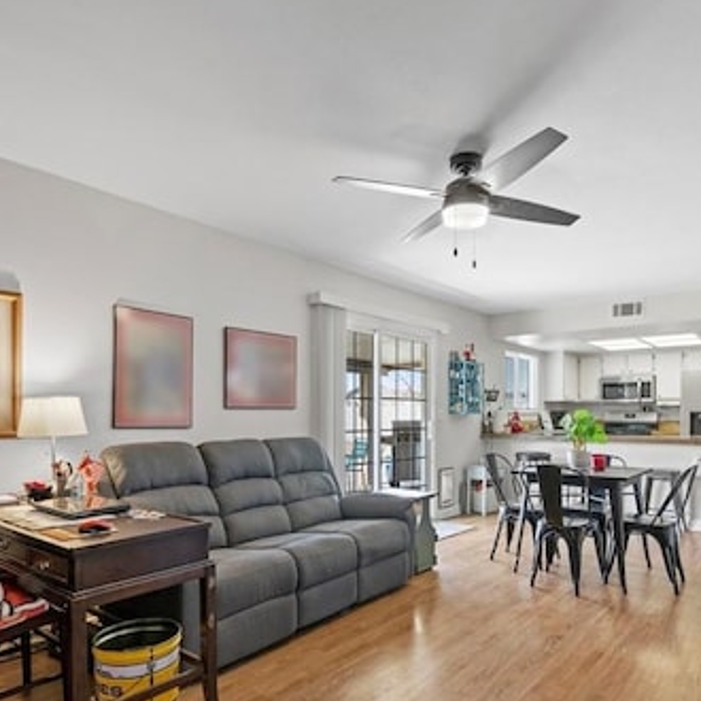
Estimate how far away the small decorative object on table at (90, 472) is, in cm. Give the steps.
Endpoints: (87, 453), (93, 497)
Actual size ≈ 20.9 cm
Size in pixels = √((93 − 87)² + (497 − 453)²) = 44 px
Focal length ≈ 570 px
Distance = focal length × actual size ÷ size in pixels = 570 × 20.9 ÷ 44 = 270.8 cm
